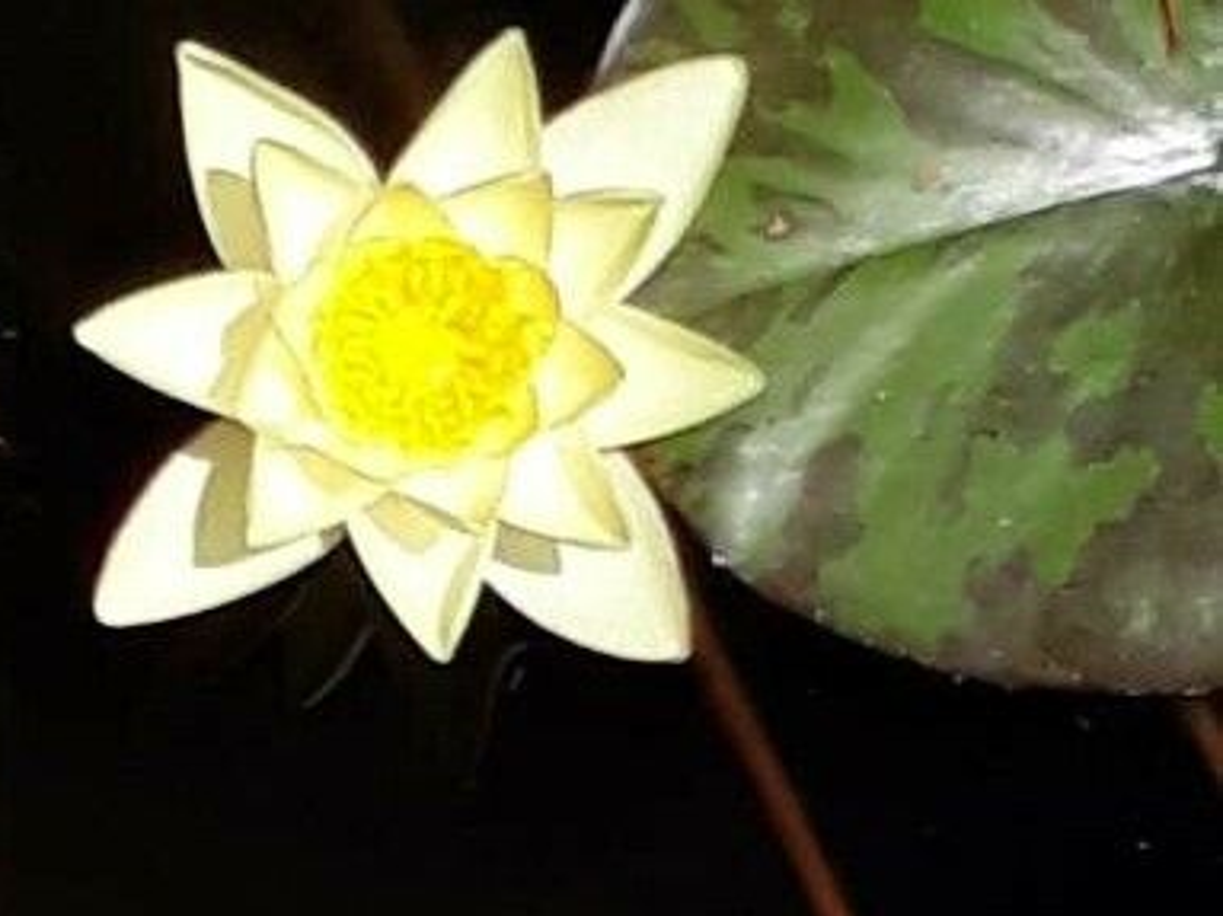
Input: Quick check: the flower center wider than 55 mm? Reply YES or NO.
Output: NO.
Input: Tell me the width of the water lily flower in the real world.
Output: Roughly 111 mm.
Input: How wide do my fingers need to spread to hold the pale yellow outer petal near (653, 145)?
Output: Roughly 20 mm.
